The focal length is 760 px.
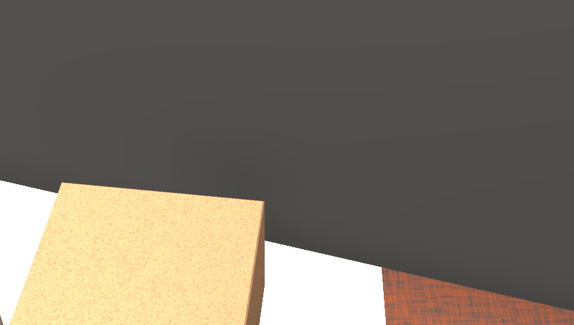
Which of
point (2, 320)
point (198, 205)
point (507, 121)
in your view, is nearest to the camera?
point (507, 121)

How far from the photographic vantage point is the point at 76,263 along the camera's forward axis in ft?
1.17

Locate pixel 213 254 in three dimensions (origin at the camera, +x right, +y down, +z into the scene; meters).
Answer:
(-0.035, 0.044, 0.360)

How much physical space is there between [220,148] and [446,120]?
0.409 ft

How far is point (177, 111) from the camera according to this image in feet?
1.29

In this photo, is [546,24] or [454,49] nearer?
[546,24]

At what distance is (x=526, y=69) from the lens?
0.32 meters

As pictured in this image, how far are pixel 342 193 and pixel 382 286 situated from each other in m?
0.07

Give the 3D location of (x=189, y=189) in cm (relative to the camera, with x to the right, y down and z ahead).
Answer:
(-5.8, 1.6, 44.5)

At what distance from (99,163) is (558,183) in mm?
256

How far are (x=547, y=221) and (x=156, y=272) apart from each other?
197 mm

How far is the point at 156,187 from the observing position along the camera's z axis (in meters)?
0.45

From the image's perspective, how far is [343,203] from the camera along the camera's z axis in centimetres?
41.7

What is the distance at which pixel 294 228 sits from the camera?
44.8 centimetres

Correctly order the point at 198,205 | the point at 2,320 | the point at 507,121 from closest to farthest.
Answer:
1. the point at 507,121
2. the point at 198,205
3. the point at 2,320

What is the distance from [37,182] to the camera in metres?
0.48

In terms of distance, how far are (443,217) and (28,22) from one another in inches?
9.22

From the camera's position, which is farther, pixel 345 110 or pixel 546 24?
pixel 345 110

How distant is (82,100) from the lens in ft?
1.33

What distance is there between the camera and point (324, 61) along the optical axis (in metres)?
0.34

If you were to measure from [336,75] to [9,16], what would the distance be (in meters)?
0.16

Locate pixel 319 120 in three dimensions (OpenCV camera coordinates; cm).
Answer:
(1.6, -2.1, 37.1)
